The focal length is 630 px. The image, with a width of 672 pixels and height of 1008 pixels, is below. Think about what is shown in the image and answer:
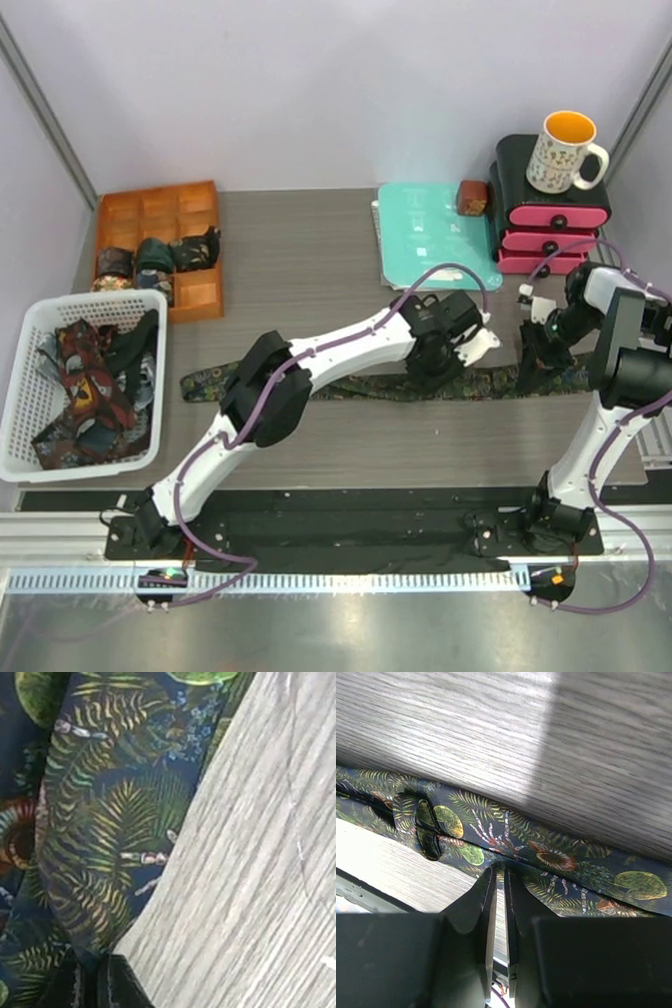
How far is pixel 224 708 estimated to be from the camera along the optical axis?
13.0 centimetres

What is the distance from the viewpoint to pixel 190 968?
0.543 feet

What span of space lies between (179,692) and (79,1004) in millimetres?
61

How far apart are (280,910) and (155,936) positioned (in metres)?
0.03

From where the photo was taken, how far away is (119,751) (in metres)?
0.12

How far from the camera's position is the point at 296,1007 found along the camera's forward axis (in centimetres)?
17.9

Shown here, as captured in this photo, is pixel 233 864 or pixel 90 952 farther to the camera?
pixel 233 864

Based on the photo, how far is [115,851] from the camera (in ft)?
0.42

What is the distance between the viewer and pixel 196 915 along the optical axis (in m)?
0.16

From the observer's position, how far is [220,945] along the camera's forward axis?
164 millimetres

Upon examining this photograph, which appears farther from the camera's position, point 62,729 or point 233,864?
point 233,864

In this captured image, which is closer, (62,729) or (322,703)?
(62,729)

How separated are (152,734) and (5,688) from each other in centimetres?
2.9

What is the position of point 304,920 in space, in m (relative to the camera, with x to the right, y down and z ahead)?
(0.035, 0.021, 0.166)

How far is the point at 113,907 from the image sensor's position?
0.438ft

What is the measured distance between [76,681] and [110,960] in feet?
0.19

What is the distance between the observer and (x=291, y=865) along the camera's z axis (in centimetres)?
15.8

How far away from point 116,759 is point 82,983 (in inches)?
1.71

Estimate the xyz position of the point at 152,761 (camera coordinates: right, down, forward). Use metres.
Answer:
(-0.003, -0.015, 0.126)

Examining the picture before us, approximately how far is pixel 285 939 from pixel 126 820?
6.3 cm

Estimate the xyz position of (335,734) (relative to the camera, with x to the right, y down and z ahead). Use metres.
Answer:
(0.037, -0.023, 0.145)
